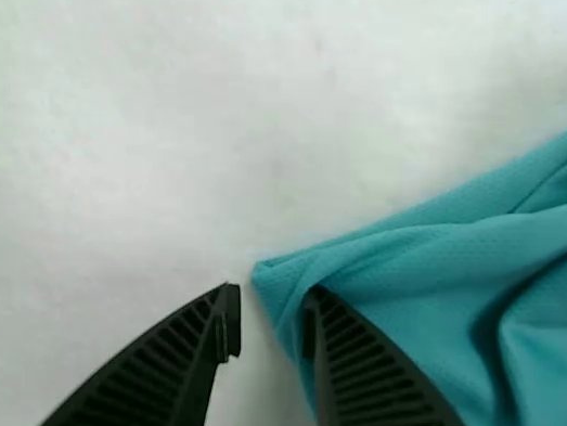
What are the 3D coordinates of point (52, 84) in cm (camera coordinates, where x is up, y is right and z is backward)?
(3.5, -6.3, -13.3)

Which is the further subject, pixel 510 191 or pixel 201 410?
pixel 510 191

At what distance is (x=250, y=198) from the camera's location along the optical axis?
137 millimetres

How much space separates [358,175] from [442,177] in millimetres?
23

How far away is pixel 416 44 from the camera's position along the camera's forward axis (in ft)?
0.44

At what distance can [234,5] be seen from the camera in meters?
0.13

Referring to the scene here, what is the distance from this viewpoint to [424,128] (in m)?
0.14

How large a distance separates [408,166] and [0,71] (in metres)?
0.11

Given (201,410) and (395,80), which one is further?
(395,80)

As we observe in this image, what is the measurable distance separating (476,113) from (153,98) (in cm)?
8.7

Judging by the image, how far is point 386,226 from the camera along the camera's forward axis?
5.33 inches

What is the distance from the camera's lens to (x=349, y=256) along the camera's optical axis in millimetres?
130

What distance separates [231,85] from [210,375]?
7.5cm

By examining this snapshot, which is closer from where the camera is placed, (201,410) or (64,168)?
(201,410)

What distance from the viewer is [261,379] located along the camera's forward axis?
143mm

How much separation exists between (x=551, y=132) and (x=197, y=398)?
11.4 centimetres

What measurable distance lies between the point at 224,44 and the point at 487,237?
8.4 centimetres

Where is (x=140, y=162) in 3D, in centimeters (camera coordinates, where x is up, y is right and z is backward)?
(1.4, -4.0, -13.5)

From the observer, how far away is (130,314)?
0.14m

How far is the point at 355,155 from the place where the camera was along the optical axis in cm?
13.6

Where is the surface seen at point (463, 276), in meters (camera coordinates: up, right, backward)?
(-0.017, 0.047, -0.129)
